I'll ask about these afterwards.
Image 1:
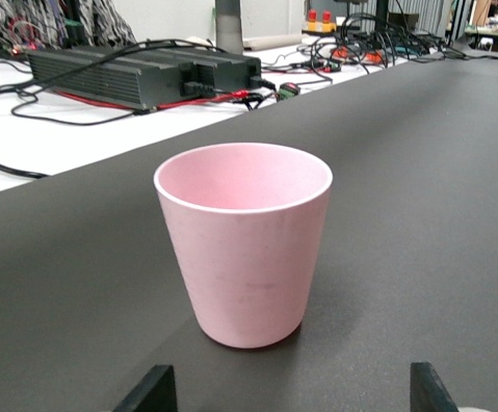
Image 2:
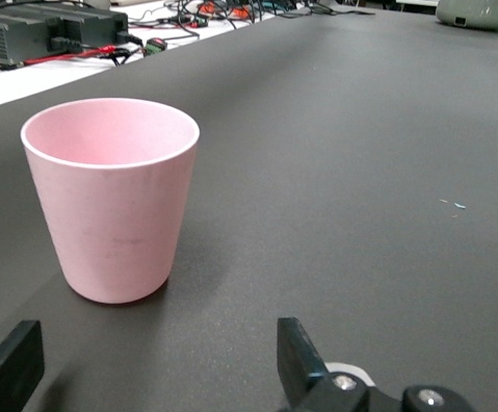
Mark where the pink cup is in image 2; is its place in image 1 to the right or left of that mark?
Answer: Right
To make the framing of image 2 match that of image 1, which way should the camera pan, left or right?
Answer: Left
